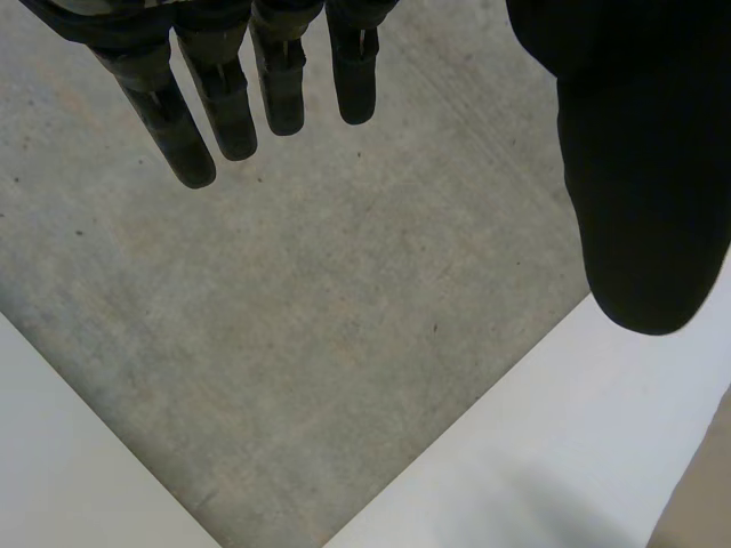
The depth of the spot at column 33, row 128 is 522mm.
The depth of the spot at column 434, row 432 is 546mm.
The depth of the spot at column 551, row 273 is 558mm.
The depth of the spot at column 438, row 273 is 549mm.
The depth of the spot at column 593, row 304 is 521mm.
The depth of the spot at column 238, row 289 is 534mm.
